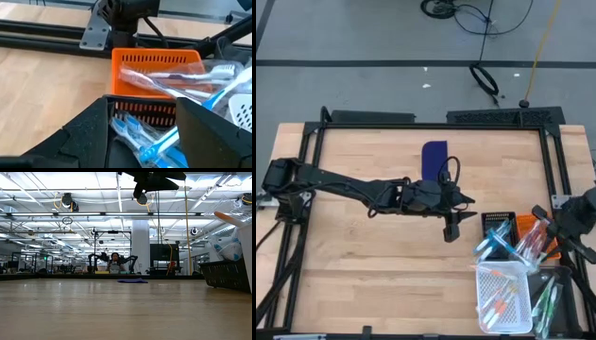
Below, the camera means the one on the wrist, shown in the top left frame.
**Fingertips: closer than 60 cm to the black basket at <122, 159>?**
yep

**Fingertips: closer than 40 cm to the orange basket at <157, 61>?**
yep

